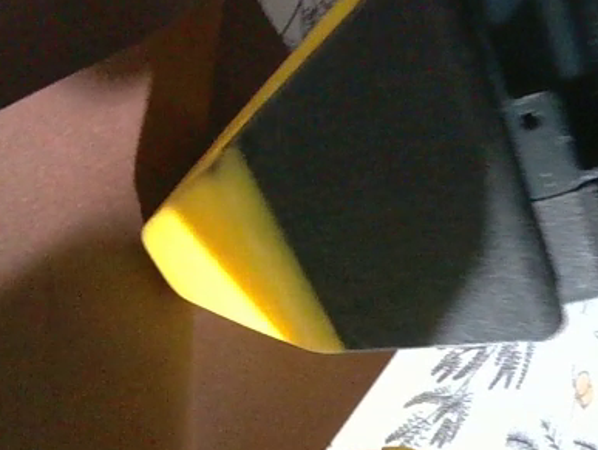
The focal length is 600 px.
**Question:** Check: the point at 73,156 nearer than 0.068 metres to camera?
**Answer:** Nope.

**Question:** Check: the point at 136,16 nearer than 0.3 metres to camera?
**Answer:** Yep.

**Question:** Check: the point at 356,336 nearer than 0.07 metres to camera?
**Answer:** Nope.

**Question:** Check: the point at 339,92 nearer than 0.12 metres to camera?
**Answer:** Yep.

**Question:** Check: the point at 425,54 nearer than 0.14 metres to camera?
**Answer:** Yep.

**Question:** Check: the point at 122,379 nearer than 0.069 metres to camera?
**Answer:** Nope.

